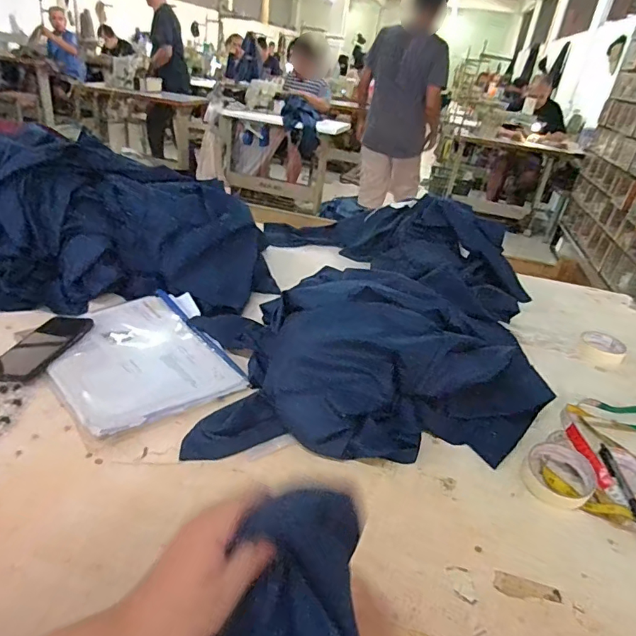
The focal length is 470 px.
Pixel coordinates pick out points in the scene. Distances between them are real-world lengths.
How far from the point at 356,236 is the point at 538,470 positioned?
77.7 cm

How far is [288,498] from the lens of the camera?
0.291 meters

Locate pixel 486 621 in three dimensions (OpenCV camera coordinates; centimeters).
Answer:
(16.1, 28.9, 44.0)

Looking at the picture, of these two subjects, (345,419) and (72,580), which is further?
(345,419)

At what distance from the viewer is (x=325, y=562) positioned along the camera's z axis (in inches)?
11.14

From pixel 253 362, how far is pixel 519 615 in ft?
1.520

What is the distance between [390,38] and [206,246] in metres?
2.027

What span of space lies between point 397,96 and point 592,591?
249.6cm

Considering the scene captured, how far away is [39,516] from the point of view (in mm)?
492

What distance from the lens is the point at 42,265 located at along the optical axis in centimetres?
89.8

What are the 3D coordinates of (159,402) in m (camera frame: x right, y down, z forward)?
(-0.217, 0.115, 0.640)

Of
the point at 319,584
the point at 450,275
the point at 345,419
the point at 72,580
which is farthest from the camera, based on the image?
the point at 450,275

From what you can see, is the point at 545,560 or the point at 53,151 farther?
the point at 53,151

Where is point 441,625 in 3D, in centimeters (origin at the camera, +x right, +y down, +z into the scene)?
(11.6, 28.8, 43.3)

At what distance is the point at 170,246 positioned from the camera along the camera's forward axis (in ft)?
3.052

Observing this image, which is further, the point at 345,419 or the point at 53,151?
the point at 53,151

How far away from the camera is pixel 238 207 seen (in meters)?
1.101

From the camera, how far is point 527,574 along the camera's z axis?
489 millimetres

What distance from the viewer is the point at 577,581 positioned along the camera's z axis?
48.9 centimetres

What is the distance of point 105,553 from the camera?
0.465 metres

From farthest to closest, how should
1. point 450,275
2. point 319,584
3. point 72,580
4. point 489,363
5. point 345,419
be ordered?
1. point 450,275
2. point 489,363
3. point 345,419
4. point 72,580
5. point 319,584

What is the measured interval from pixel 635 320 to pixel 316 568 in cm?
108.2

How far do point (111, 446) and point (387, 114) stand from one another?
96.92 inches
